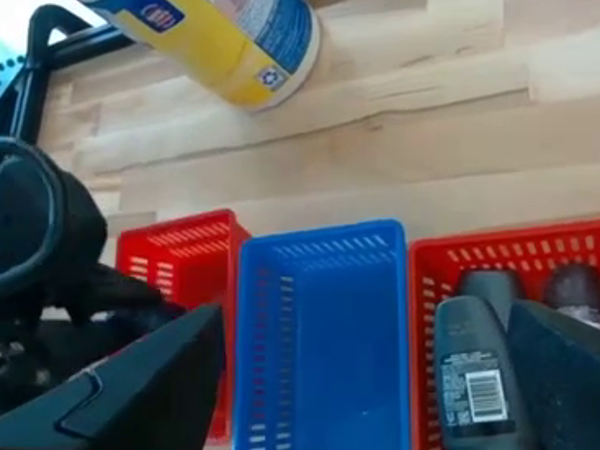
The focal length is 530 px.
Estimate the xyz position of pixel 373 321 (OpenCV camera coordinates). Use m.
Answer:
(0.049, 0.064, 0.350)

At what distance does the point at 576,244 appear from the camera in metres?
0.265

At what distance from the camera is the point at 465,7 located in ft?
1.233

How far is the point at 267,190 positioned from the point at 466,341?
0.731ft

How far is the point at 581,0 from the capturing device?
332 millimetres

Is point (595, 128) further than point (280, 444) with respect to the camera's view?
No

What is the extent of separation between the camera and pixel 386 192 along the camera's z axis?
374mm

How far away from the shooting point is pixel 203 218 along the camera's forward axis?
377mm

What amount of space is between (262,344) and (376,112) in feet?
0.610

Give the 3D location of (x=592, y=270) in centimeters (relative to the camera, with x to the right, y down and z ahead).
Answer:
(15.5, 2.4, 27.3)

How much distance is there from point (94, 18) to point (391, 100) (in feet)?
1.259

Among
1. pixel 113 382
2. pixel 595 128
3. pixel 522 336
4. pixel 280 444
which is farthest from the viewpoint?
pixel 280 444

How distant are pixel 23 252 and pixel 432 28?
30.2 centimetres

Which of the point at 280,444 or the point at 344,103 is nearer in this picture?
the point at 280,444

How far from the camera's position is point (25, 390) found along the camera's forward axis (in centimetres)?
24.9

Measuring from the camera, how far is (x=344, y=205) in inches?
15.32

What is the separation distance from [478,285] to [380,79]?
0.616 ft

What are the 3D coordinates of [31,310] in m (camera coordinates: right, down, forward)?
(-0.133, 0.042, 0.270)

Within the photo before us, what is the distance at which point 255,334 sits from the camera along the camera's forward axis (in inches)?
13.67

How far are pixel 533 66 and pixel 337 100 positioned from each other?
144mm

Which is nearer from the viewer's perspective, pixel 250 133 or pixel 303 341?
pixel 303 341

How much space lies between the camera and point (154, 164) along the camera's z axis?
0.507m

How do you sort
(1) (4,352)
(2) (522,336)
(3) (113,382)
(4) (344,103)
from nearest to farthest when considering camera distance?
(3) (113,382) < (2) (522,336) < (1) (4,352) < (4) (344,103)
